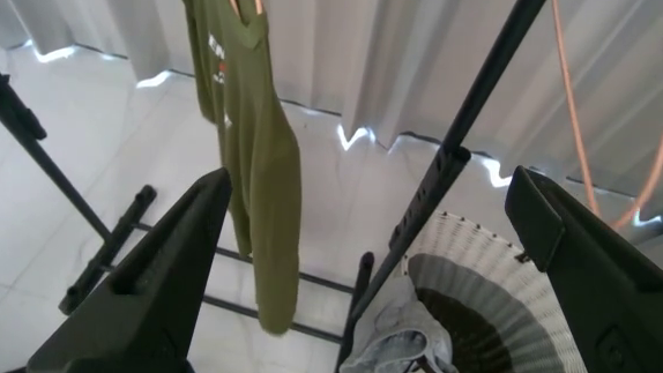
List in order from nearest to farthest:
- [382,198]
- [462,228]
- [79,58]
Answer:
1. [462,228]
2. [382,198]
3. [79,58]

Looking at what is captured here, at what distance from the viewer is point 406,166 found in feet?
4.547

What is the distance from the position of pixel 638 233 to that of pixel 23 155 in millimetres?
2190

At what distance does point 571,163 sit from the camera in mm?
1323

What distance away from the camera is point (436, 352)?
0.539 m

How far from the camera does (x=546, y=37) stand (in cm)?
103.8

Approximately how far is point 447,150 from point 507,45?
0.490 feet

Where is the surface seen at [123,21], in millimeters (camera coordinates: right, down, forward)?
(-700, -555, 1259)

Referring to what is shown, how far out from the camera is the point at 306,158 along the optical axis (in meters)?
1.366

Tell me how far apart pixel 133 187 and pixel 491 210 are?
4.003ft

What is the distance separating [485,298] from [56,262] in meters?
1.152

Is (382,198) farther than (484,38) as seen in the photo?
Yes

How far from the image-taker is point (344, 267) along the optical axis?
1.151m

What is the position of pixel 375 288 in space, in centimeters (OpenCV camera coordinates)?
(10.2, 23.2, 84.8)

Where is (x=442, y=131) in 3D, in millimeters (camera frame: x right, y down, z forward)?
(421, -210, 1398)

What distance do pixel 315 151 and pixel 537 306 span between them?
87.6 centimetres

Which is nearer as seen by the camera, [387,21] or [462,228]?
[462,228]

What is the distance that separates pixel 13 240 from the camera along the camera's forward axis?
106.2 centimetres

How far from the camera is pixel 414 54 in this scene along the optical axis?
1091mm

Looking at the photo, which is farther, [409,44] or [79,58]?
[79,58]

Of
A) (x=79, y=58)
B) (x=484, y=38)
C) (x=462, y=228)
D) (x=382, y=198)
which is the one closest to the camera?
(x=462, y=228)

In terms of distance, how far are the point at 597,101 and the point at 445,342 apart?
3.333 ft

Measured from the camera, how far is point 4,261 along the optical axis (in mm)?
1026
